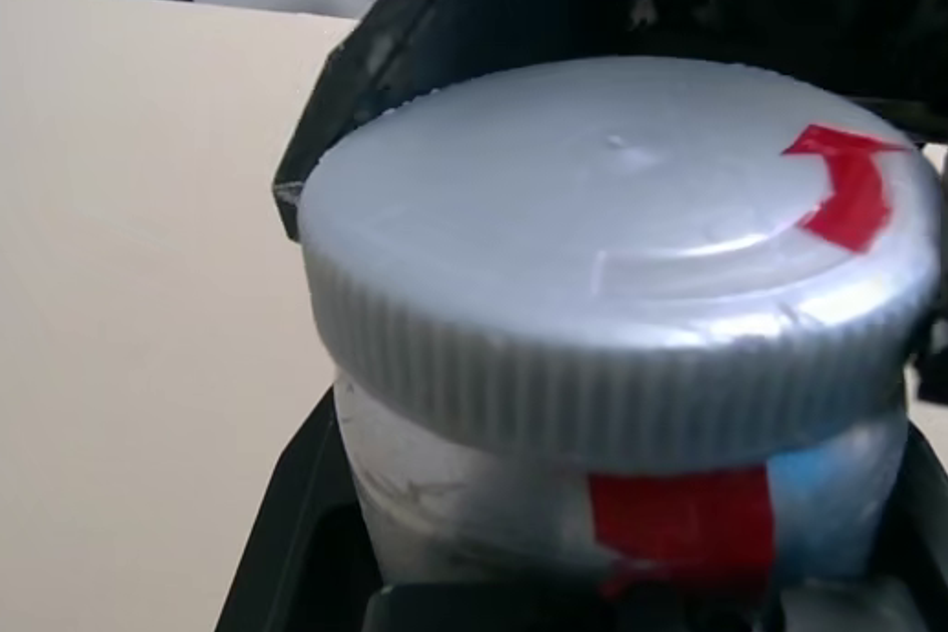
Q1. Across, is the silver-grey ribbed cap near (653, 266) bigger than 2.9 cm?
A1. Yes

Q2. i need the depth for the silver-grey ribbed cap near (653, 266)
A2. 5.8 cm

